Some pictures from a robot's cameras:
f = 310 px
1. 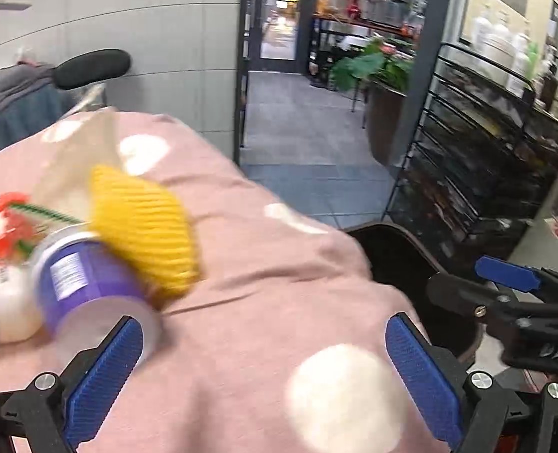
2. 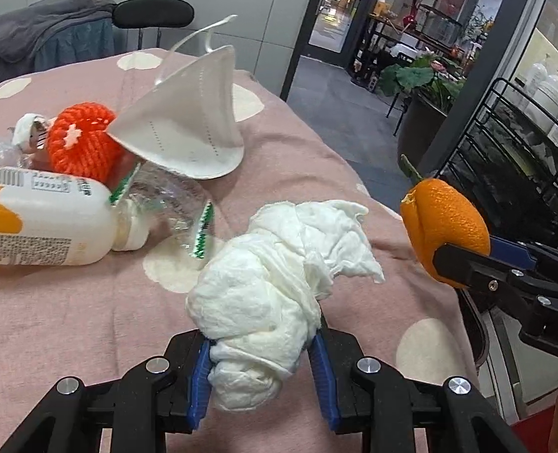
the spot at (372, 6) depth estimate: 3.25 metres
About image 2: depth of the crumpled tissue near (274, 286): 0.10 metres
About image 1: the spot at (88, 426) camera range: 0.06 metres
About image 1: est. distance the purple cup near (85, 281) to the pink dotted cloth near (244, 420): 0.11 metres
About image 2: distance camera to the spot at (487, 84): 1.15 metres
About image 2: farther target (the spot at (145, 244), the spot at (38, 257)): the spot at (145, 244)
